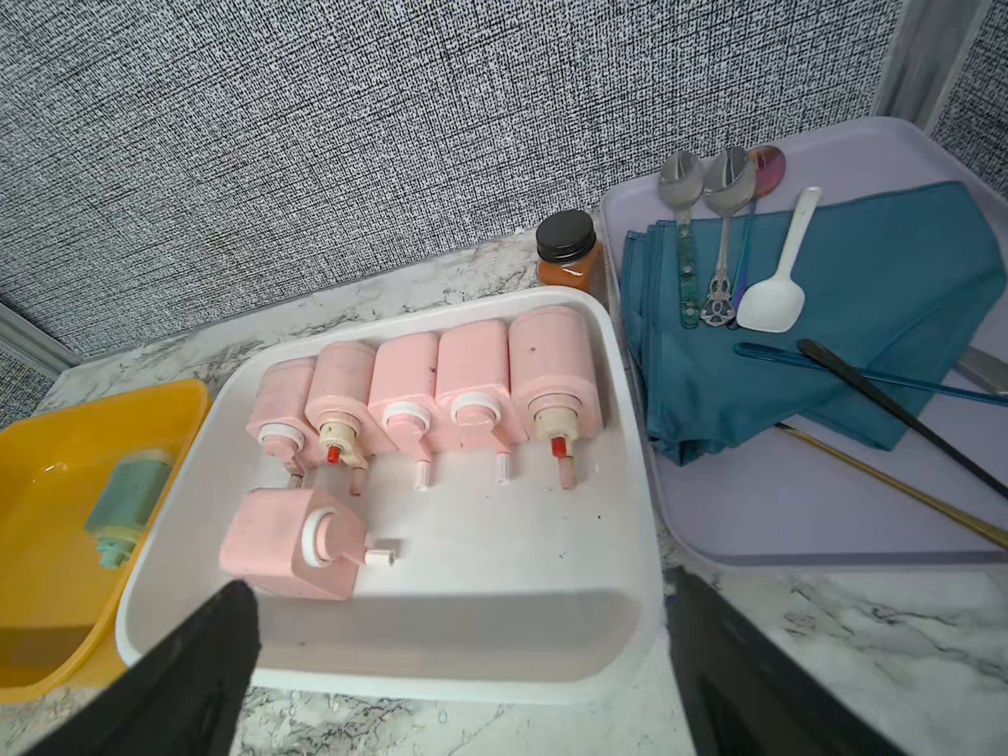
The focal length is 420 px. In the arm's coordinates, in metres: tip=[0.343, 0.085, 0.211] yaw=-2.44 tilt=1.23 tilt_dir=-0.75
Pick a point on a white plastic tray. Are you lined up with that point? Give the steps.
White plastic tray: at (515, 602)
Where the gripper would land if lowered straight down: (559, 694)
Offset right in the picture ≈ -0.032 m
Offset up in the picture ≈ 0.055 m
Picture right, in the arm's axes = (cos(yaw), sin(yaw)) = (cos(-2.44), sin(-2.44)) = (-0.764, -0.645)
Picture up, in the arm's axes = (-sin(yaw), cos(yaw)) = (0.645, -0.764)
Move = offset right · picture right + offset up · picture up = -0.032 · (-0.764, -0.645) + 0.055 · (0.645, -0.764) = (0.060, -0.021) m
Goal = tip + move = (0.343, 0.085) + (0.060, -0.021) = (0.403, 0.064) m
Length of the move = √(0.060² + (-0.021)²) = 0.064 m
Lined up (within 0.02 m)? 0.064 ≥ 0.02, so no
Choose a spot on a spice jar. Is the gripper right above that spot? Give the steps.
Spice jar: at (569, 247)
Where the gripper would land if lowered straight down: (559, 694)
Offset right in the picture ≈ 0.052 m
Offset up in the picture ≈ 0.241 m
Picture right, in the arm's axes = (cos(yaw), sin(yaw)) = (cos(-2.44), sin(-2.44)) = (-0.764, -0.645)
Picture up, in the arm's axes = (-sin(yaw), cos(yaw)) = (0.645, -0.764)
Move = offset right · picture right + offset up · picture up = 0.052 · (-0.764, -0.645) + 0.241 · (0.645, -0.764) = (0.116, -0.218) m
Goal = tip + move = (0.343, 0.085) + (0.116, -0.218) = (0.459, -0.133) m
Length of the move = √(0.116² + (-0.218)²) = 0.247 m
Lined up (within 0.02 m)? 0.247 ≥ 0.02, so no
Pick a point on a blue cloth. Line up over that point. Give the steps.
Blue cloth: at (901, 276)
Where the gripper would land if lowered straight down: (559, 694)
Offset right in the picture ≈ 0.273 m
Offset up in the picture ≈ 0.225 m
Picture right, in the arm's axes = (cos(yaw), sin(yaw)) = (cos(-2.44), sin(-2.44)) = (-0.764, -0.645)
Picture up, in the arm's axes = (-sin(yaw), cos(yaw)) = (0.645, -0.764)
Move = offset right · picture right + offset up · picture up = 0.273 · (-0.764, -0.645) + 0.225 · (0.645, -0.764) = (-0.063, -0.348) m
Goal = tip + move = (0.343, 0.085) + (-0.063, -0.348) = (0.280, -0.263) m
Length of the move = √((-0.063)² + (-0.348)²) = 0.354 m
Lined up before moving (within 0.02 m)? 0.354 ≥ 0.02, so no
